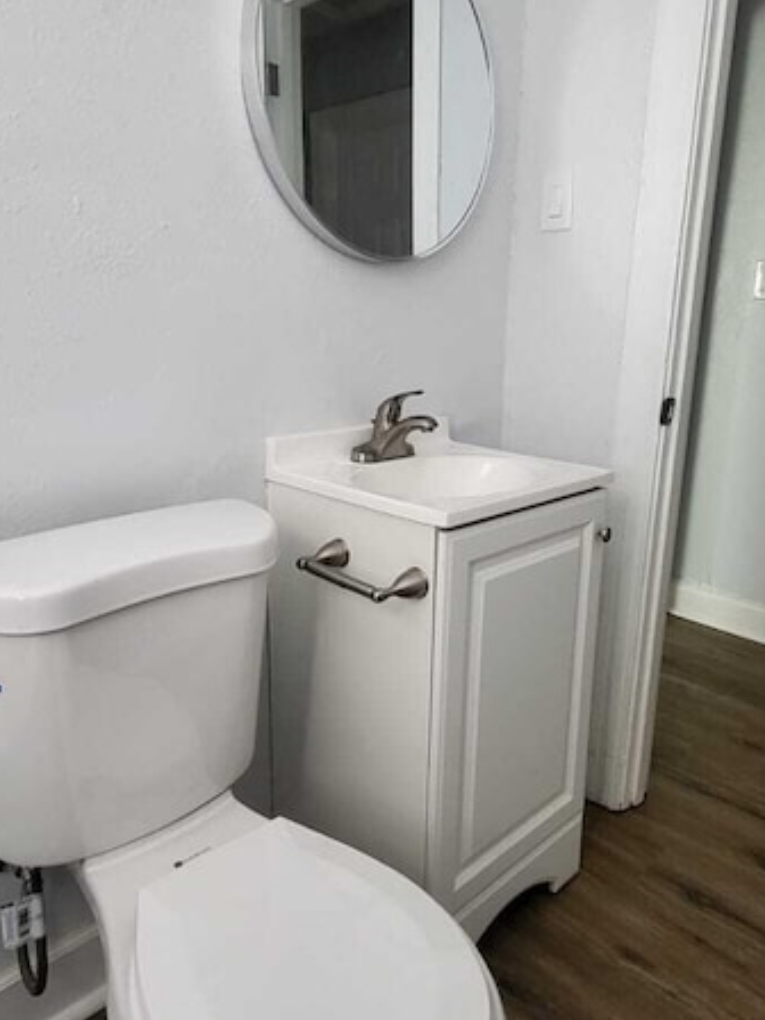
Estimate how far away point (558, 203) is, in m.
1.546
